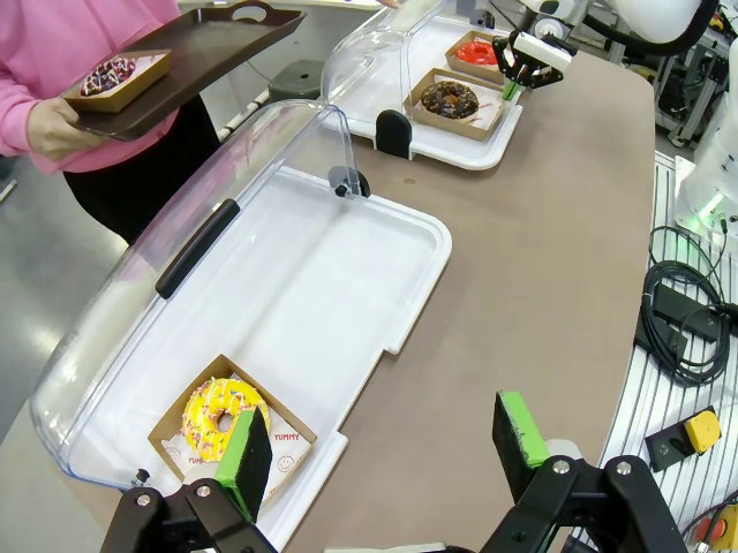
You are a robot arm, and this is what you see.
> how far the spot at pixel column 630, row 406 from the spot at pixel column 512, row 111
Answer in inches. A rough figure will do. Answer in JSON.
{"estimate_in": 20}
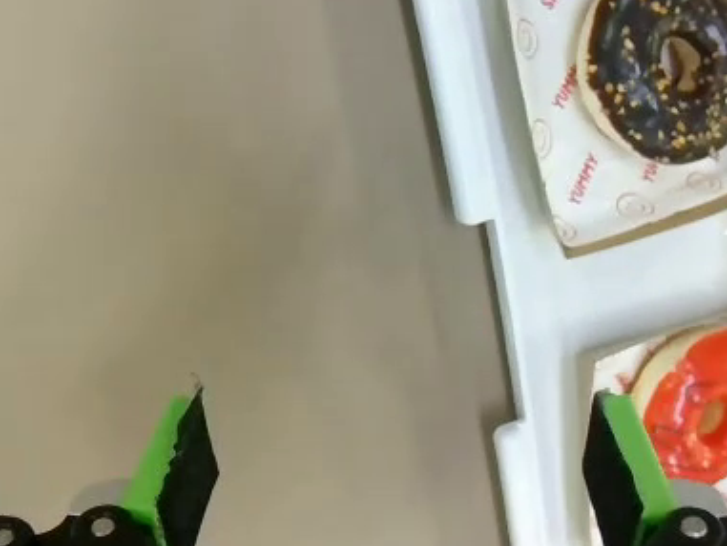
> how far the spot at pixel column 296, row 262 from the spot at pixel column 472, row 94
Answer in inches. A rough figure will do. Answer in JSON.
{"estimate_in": 4}
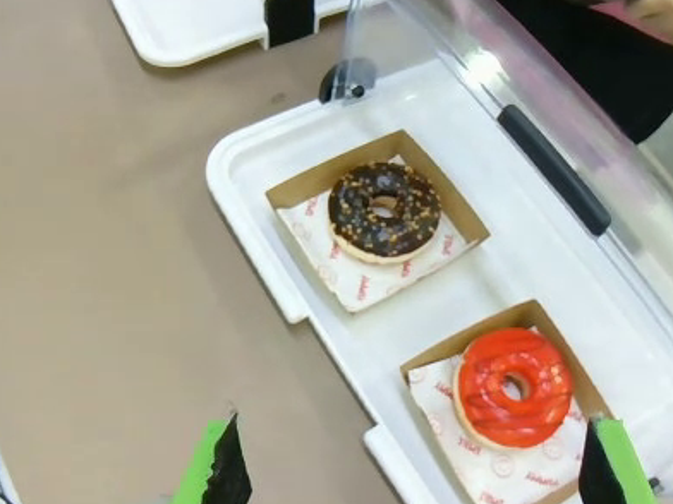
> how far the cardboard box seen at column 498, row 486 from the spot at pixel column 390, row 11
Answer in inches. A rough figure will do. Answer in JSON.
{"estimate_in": 14}
